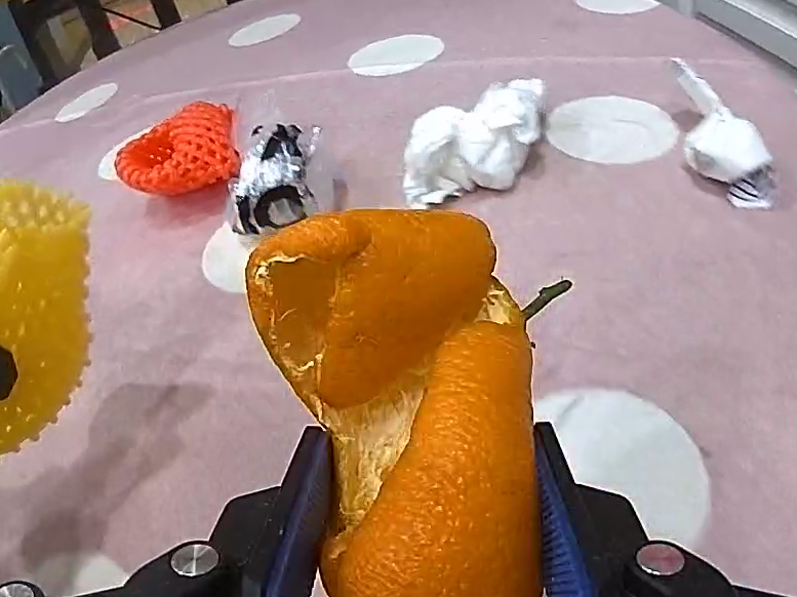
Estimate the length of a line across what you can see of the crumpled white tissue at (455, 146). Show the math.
Physical span: about 6.6 cm
Edges: (403, 157), (542, 128)
Apparent span = sqrt((542 - 403)^2 + (157 - 128)^2) = 142 px
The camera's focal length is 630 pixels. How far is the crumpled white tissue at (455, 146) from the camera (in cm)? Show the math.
Distance from the camera = focal length * physical span / apparent span = 630 * 6.6 / 142 = 29.3 cm
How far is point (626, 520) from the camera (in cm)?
8.8
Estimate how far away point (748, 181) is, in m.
0.25
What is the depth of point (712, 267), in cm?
23.4
